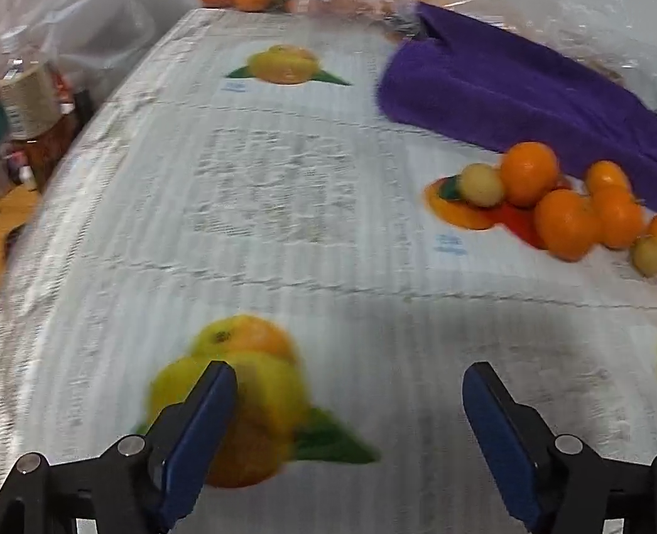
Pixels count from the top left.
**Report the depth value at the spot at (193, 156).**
about 187 mm

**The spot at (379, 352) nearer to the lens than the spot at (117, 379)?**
no

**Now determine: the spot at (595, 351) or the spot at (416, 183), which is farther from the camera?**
the spot at (416, 183)

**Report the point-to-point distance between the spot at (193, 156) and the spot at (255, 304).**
about 94 mm

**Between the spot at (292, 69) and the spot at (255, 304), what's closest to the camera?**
the spot at (255, 304)

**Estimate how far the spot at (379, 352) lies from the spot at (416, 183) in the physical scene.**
about 102 mm

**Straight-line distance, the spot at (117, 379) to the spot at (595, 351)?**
about 206 mm

